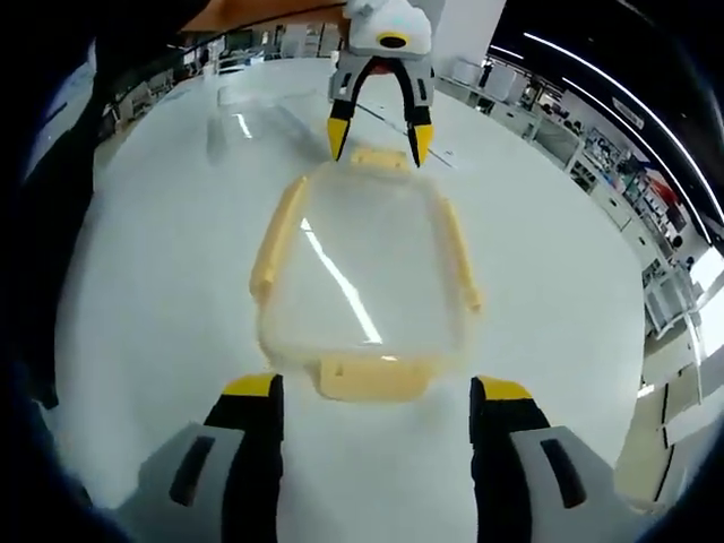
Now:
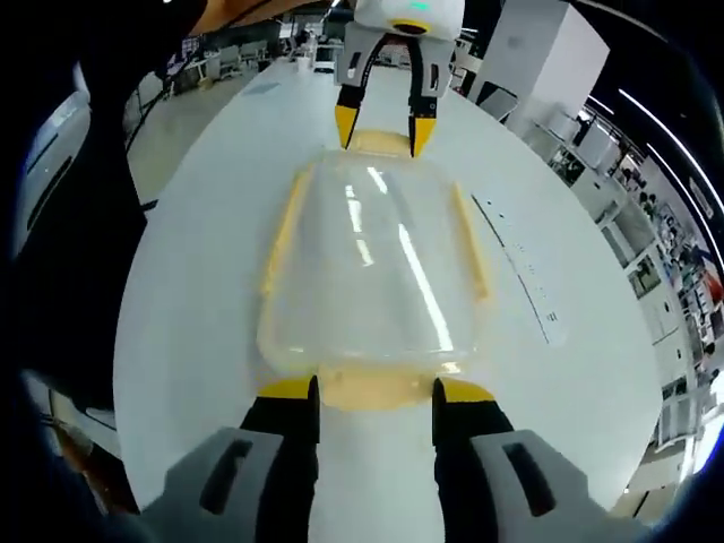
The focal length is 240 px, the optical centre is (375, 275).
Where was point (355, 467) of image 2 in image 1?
[248, 258]
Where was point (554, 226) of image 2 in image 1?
[445, 116]
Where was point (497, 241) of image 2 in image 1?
[378, 119]
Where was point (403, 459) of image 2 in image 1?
[301, 242]
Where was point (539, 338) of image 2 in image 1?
[437, 162]
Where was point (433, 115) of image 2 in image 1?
moved
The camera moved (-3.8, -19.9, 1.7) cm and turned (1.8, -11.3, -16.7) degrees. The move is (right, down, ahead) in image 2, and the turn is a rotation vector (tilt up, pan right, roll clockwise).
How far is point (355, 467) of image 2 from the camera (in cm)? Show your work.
Match in image 1: (248, 258)
Lens distortion: too large to triangulate
Estimated depth ~ 16.0 cm
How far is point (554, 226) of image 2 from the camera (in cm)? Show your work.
Match in image 1: (445, 116)
Lens distortion: too large to triangulate
Estimated depth ~ 43.6 cm
